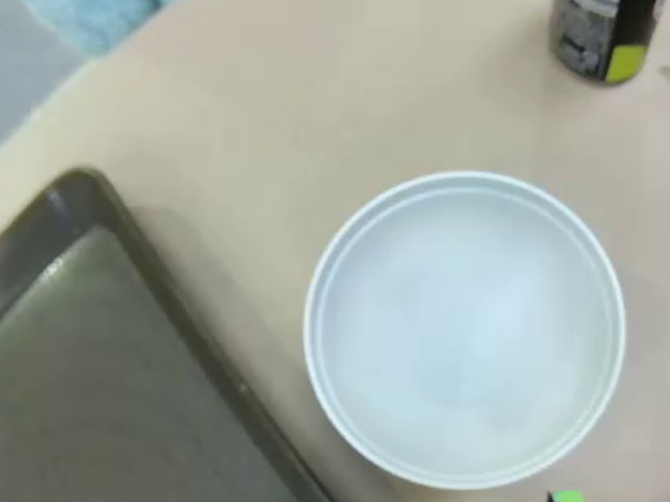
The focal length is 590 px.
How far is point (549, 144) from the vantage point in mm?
257

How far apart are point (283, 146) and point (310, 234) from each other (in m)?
0.049

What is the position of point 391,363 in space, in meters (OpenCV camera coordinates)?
(0.023, 0.047, 0.239)

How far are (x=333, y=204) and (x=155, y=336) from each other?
103 mm

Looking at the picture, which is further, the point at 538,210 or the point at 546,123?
the point at 546,123

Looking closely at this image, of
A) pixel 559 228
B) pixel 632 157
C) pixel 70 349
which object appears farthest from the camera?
pixel 70 349

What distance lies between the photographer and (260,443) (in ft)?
0.784

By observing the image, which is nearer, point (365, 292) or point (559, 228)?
point (559, 228)

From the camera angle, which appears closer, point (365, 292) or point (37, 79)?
point (365, 292)

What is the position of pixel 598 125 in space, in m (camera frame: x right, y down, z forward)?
(0.124, -0.062, 0.255)

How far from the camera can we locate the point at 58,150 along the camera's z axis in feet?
1.032

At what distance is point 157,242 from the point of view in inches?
11.09

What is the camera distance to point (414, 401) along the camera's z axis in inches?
9.16

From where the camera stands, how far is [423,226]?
0.733 ft

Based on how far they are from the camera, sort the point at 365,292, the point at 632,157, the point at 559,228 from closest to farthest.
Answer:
the point at 559,228, the point at 365,292, the point at 632,157

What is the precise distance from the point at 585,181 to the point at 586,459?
12.3cm

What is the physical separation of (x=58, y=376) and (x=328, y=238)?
153 millimetres

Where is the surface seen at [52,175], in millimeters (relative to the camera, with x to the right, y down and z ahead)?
(-163, -46, 310)

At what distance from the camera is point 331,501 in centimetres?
20.2

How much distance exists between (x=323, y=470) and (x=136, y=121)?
208 millimetres

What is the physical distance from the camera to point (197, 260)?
0.274m

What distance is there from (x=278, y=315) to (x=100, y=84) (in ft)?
0.605

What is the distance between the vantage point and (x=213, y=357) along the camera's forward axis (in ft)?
0.763
